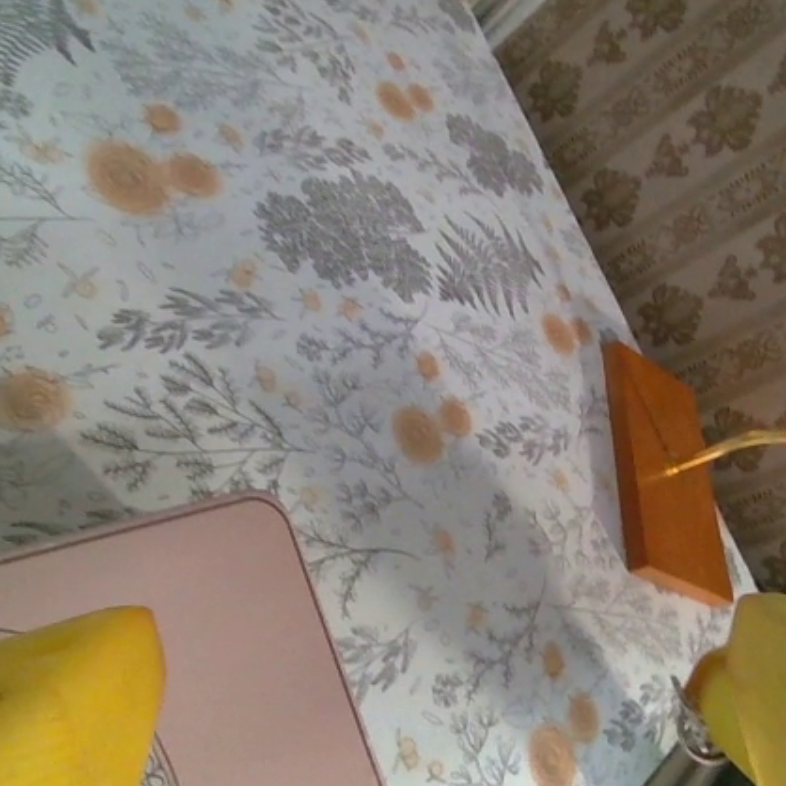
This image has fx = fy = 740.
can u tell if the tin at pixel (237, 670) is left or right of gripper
left
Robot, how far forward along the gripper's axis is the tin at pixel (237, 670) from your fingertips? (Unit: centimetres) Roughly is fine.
10 centimetres
